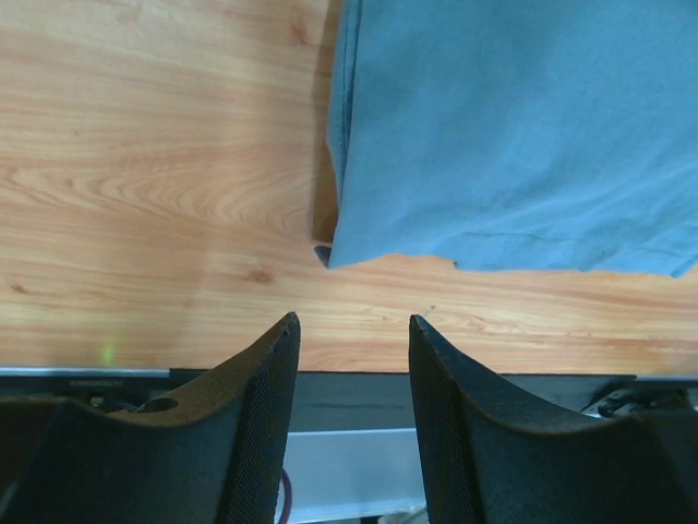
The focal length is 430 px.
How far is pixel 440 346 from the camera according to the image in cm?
11.1

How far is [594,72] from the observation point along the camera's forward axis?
161 millimetres

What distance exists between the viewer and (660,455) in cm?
3.1

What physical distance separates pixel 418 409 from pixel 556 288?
0.235 metres

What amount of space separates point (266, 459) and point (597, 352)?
0.414 meters

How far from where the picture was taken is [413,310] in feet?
1.015

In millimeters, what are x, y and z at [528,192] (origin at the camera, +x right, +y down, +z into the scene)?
(79, -33, 195)

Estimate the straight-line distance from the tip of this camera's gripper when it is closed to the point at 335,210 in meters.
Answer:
0.091

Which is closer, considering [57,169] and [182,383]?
[57,169]

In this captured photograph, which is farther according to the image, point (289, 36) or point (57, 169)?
point (57, 169)

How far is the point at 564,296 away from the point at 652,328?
5.45 inches

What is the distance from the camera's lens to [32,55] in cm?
14.8

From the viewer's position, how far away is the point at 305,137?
0.621 ft

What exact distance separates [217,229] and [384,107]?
112 millimetres

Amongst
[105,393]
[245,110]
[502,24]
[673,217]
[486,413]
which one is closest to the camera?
[486,413]

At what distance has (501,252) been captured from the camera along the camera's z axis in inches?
10.32

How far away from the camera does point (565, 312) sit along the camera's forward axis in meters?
0.346

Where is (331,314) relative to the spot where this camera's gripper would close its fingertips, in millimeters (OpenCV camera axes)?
(-17, 14, 149)

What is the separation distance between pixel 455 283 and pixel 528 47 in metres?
0.167

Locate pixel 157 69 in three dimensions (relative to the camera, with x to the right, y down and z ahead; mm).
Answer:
(-75, -73, 158)

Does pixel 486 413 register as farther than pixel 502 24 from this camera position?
No

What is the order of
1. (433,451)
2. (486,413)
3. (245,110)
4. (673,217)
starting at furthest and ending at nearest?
(673,217), (245,110), (433,451), (486,413)

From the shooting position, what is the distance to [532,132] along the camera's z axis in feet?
0.570

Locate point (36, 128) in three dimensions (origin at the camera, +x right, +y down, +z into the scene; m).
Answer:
(-0.128, -0.055, 0.168)

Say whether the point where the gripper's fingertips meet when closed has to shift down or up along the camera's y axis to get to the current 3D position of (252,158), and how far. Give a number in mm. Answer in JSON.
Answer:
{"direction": "up", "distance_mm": 69}

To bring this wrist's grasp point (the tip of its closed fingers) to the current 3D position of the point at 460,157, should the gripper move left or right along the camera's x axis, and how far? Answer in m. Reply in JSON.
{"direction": "right", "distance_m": 0.045}
